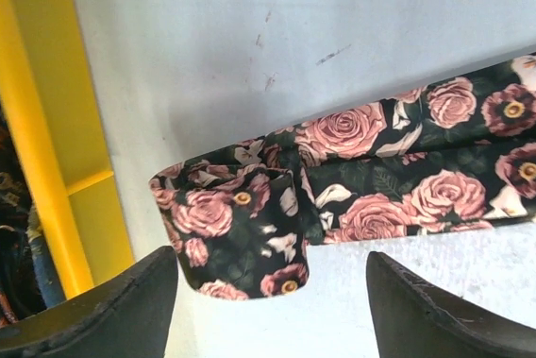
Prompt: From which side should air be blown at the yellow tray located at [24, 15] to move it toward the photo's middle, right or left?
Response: left

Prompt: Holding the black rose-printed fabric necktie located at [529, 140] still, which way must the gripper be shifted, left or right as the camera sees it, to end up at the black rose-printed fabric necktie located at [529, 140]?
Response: right

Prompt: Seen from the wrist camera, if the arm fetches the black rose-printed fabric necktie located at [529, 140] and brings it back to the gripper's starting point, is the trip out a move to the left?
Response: no

